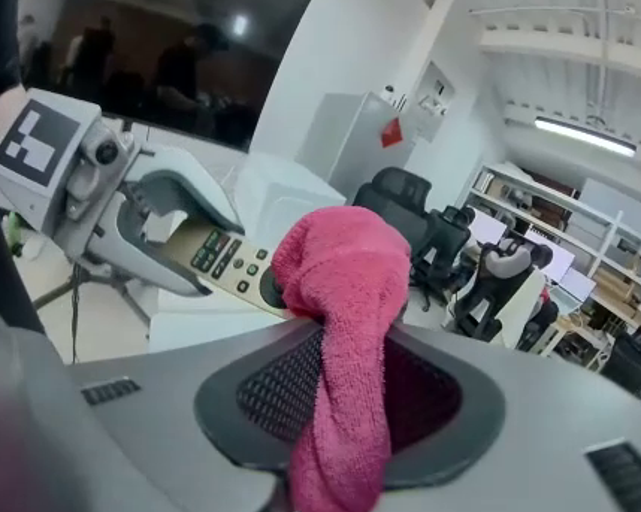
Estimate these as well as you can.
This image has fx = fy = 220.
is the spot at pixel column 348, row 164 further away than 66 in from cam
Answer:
no
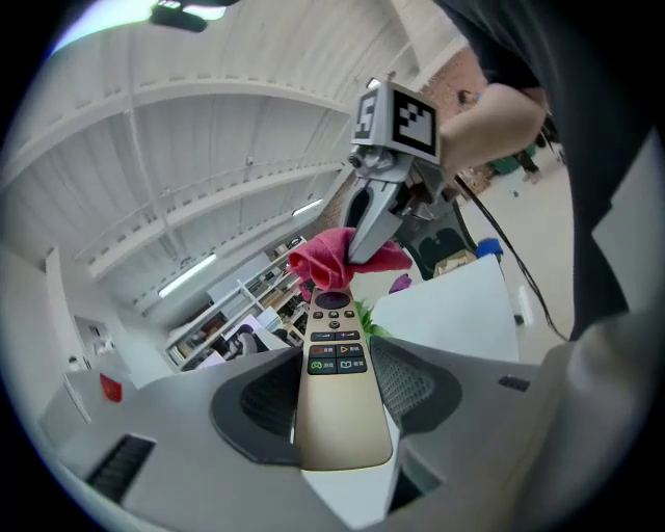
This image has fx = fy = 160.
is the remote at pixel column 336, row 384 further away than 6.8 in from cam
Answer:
no
